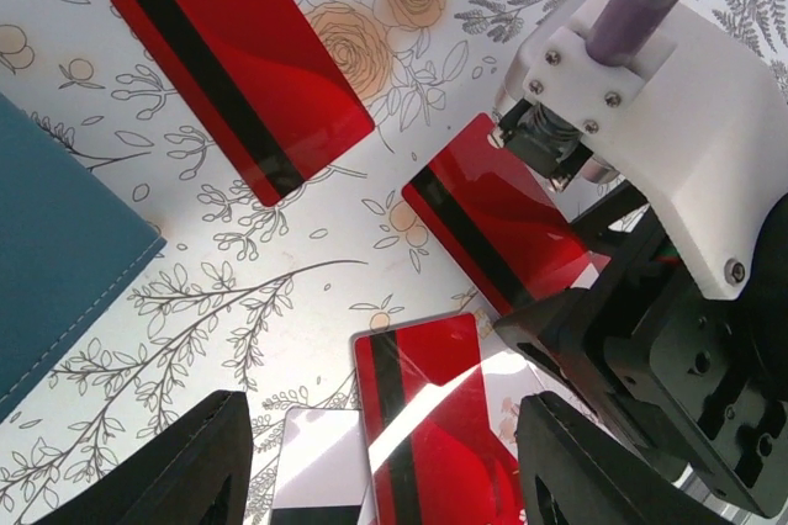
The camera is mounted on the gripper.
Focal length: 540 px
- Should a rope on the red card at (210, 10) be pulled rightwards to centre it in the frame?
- Yes.
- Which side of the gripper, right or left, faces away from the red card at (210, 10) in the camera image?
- Right.
